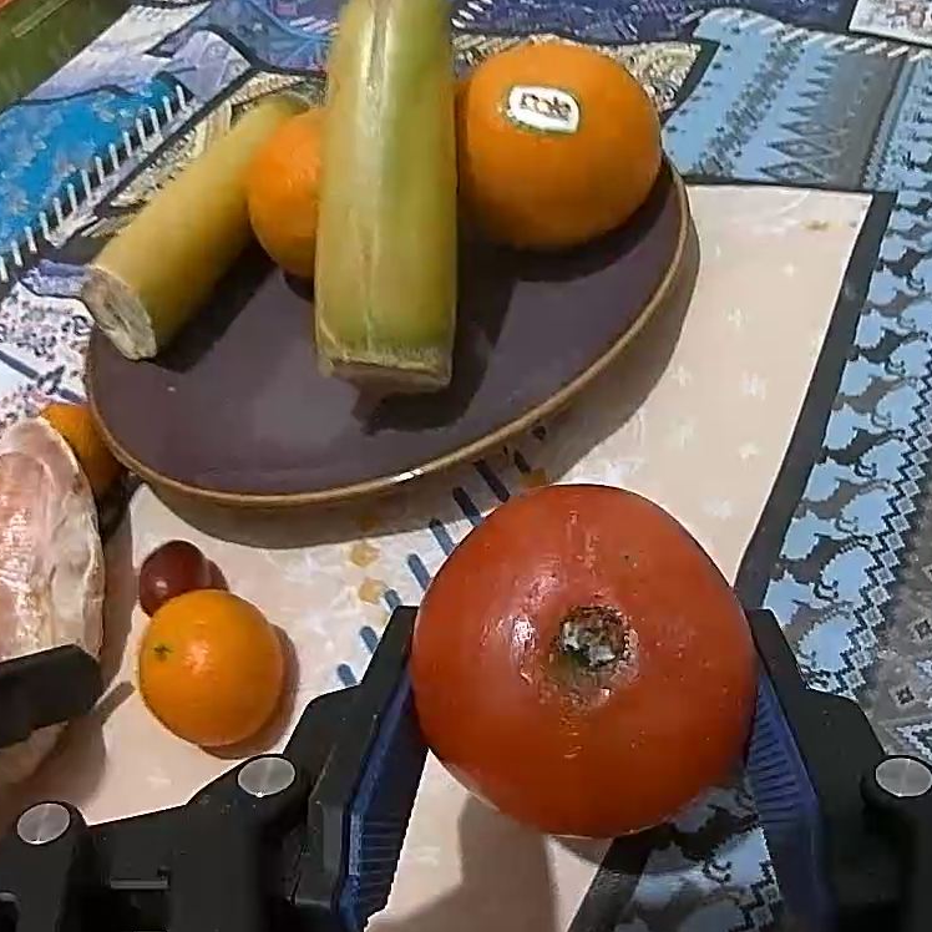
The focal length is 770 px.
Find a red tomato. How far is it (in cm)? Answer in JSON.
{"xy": [582, 644], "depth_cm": 8.8}
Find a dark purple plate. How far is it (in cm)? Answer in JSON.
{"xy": [236, 414], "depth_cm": 20.3}
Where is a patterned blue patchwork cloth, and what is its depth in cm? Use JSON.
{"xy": [845, 15], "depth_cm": 31.3}
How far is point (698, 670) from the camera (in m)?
0.09
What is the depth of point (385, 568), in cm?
17.3
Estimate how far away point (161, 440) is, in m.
0.19
